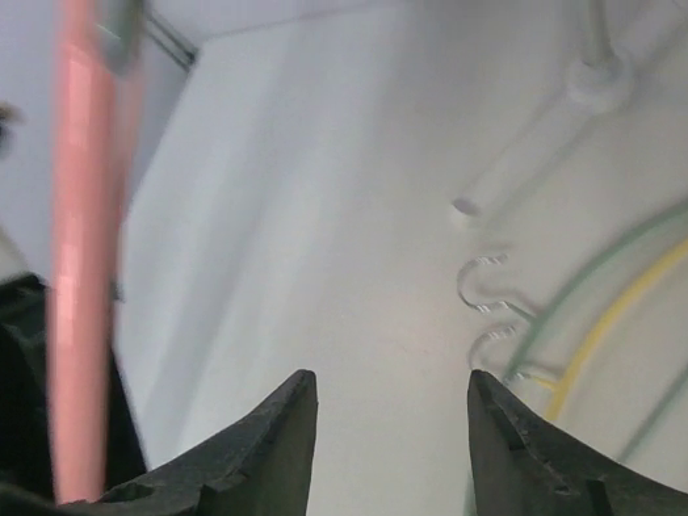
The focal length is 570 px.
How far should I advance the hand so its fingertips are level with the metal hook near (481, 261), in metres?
0.279 m
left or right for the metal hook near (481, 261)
right
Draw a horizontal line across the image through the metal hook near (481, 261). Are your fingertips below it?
yes
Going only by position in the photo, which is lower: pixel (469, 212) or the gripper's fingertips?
the gripper's fingertips
